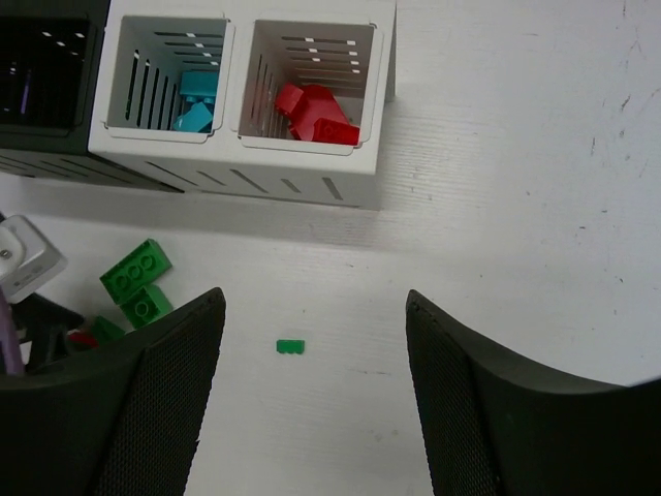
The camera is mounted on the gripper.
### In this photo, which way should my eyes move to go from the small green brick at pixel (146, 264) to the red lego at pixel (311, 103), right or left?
right

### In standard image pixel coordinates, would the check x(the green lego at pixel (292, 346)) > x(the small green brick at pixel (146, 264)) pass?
yes

